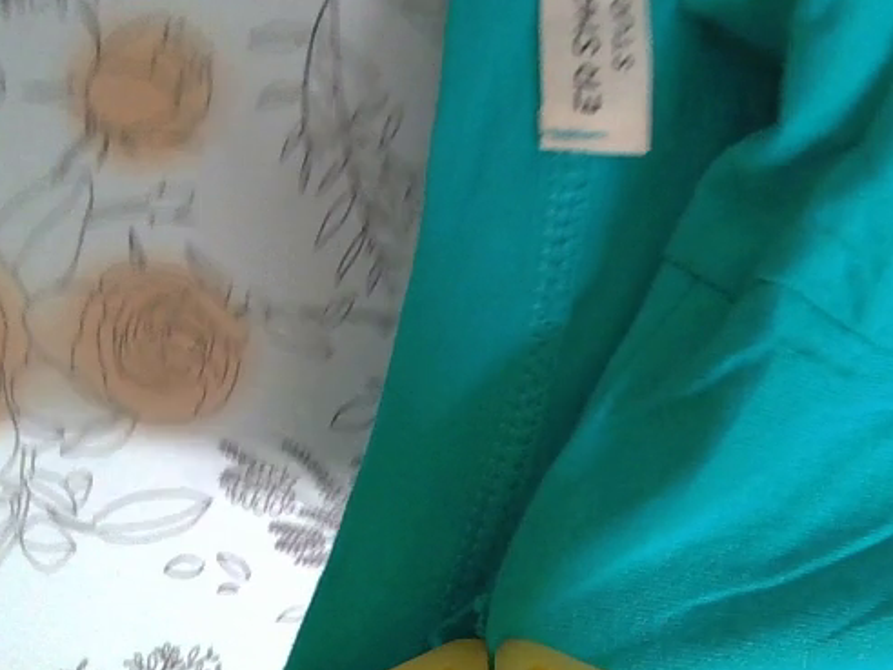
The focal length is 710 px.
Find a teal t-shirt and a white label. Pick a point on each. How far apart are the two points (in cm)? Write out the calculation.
Teal t-shirt: at (762, 434), depth ≈ 11.6 cm
White label: at (597, 70), depth ≈ 10.8 cm
Offset across the image ≈ 6.3 cm
Depth offset = 11.6 - 10.8 = 0.8 cm
Straight-line distance = √(offset across the image² + depth offset²) = √(6.3² + 0.8²) = 6.4 cm
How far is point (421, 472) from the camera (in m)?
0.109
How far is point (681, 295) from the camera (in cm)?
11.7
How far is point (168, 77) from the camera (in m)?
0.107
